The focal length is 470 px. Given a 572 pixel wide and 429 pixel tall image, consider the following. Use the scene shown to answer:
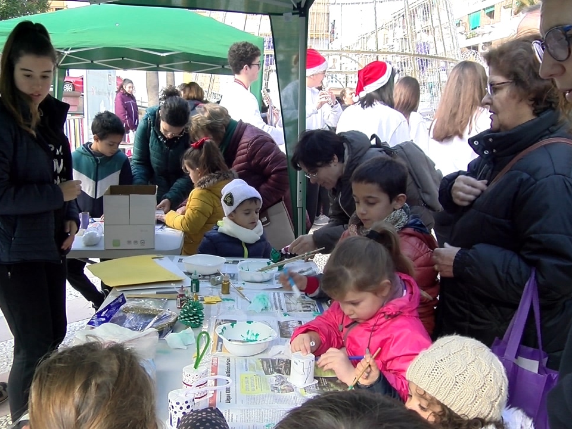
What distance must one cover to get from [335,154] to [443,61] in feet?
18.0

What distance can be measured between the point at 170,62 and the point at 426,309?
16.2 ft

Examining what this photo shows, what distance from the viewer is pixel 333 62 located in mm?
8588

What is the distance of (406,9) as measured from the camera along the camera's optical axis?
304 inches

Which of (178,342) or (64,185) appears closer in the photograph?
(178,342)

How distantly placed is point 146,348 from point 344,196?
4.40 feet

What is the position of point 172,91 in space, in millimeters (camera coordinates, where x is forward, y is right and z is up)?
(4796, -1165, 1261)

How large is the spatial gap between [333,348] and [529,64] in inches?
41.0

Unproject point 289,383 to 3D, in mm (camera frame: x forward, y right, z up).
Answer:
(1318, 9, -472)

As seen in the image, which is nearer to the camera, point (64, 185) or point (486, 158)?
point (486, 158)

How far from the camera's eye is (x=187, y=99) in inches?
182

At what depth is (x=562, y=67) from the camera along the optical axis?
2.75ft

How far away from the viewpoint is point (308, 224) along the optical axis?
4701 millimetres

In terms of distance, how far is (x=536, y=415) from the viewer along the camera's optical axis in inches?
48.9

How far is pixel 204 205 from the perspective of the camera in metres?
3.02

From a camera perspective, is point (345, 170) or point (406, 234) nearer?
point (406, 234)

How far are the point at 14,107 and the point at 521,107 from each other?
72.1 inches

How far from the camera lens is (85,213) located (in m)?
3.25

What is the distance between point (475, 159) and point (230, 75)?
16.3 feet

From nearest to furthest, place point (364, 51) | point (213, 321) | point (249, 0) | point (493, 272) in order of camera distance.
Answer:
1. point (493, 272)
2. point (213, 321)
3. point (249, 0)
4. point (364, 51)

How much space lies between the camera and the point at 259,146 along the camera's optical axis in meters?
3.47

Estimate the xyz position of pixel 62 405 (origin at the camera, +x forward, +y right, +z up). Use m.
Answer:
(0.81, -0.39, -0.33)

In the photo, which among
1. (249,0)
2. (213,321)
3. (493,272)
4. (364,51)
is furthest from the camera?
(364,51)
